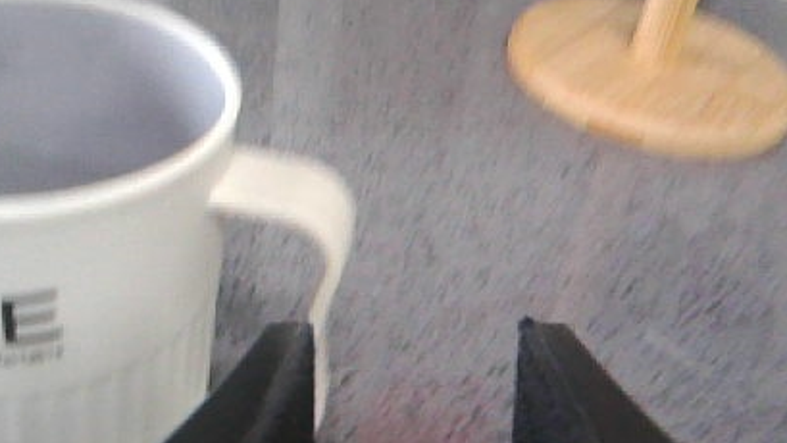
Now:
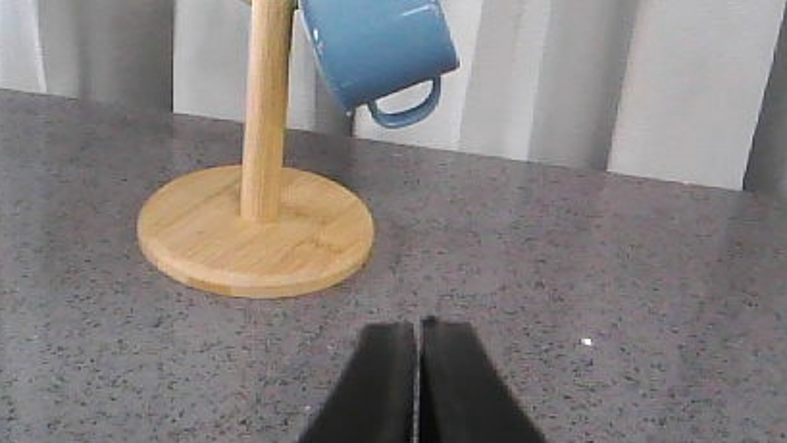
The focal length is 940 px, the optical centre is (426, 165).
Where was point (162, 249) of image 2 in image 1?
[554, 80]
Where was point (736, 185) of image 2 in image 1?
out of view
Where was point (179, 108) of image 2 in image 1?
out of view
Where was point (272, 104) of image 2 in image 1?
out of view
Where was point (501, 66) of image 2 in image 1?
out of view
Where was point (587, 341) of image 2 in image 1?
out of view
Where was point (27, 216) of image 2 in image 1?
[374, 27]
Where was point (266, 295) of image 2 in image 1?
[685, 152]
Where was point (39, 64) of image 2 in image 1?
out of view
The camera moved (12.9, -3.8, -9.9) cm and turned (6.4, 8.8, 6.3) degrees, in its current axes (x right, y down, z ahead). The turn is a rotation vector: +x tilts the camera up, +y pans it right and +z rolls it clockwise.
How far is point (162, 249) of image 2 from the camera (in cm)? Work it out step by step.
Match in image 1: (554, 80)
Lens distortion: small
With the camera's turn undone = (554, 80) rotated by (-6.4, -8.8, -6.3) degrees = (405, 180)
Disparity in x = 405 − 162 = 243 px
Pixels from centre = 405 − 426 = -21 px
Depth = (focal length × move right − pixels from centre × move ahead) ÷ disparity = (940 × 12.9 − (-21) × (-9.9)) ÷ 243 = (12126 − 207.9) ÷ 243 = 11918.1 ÷ 243 = 49.0 cm
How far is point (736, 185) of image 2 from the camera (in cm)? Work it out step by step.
Match in image 1: out of view, so can't triangulate
Estimated depth ≈ 67.7 cm
